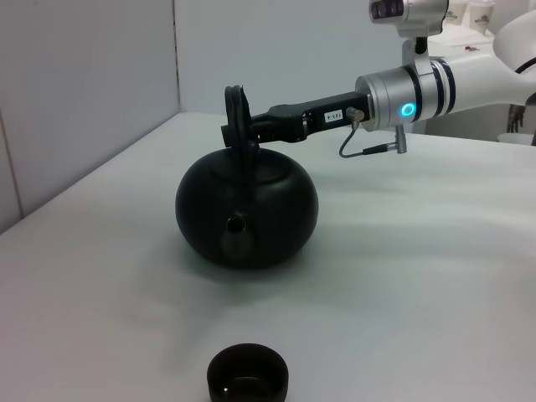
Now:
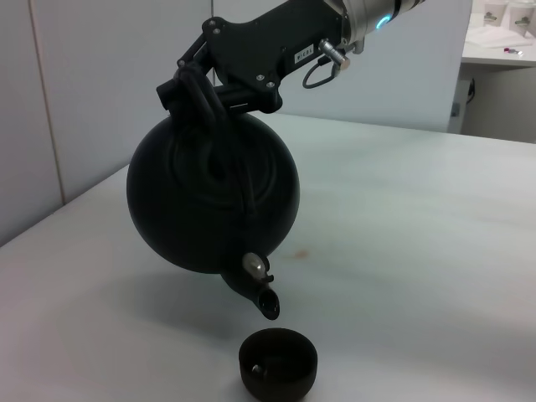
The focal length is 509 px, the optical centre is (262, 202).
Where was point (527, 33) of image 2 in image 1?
[486, 31]
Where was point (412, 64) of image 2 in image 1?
[376, 65]
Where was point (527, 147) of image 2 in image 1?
[489, 146]
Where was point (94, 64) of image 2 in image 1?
[50, 71]
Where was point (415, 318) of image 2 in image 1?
[386, 324]
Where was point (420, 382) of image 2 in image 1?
[392, 390]
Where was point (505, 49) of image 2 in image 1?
[466, 48]
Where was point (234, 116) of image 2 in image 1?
moved
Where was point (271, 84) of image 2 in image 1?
moved
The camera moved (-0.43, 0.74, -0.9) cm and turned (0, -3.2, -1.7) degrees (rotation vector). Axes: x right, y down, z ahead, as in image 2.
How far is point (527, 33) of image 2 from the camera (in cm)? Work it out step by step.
Match in image 1: (486, 31)
Lens distortion: small
Without the rotation = (486, 31) rotated by (0, 3.2, 1.7) degrees = (526, 34)
Disparity in x = 526 - 527 = -1 px, too small to triangulate
Estimated depth ≈ 181.8 cm
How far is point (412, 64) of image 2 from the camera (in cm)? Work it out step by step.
Match in image 1: (376, 65)
Lens distortion: small
Without the rotation = (376, 65) rotated by (0, 3.2, 1.7) degrees = (410, 67)
Disparity in y = 67 - 64 = 3 px, too small to triangulate
Estimated depth ≈ 78.0 cm
